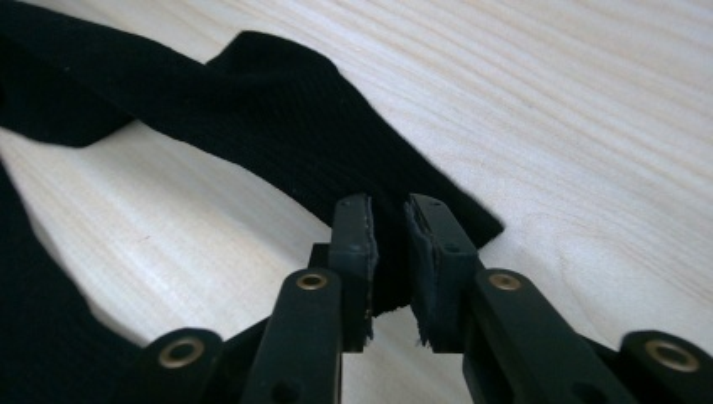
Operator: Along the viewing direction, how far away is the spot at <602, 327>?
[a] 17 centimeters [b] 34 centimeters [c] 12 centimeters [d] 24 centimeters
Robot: c
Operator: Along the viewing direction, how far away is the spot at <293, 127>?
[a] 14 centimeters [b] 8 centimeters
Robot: a
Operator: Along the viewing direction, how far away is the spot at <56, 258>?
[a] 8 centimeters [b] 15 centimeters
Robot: b
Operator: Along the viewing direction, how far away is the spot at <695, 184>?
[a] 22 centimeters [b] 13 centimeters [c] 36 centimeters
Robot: b
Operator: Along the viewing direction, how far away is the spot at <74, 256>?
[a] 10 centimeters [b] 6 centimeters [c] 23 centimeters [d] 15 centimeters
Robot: d
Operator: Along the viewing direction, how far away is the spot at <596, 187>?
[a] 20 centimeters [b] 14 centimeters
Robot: b
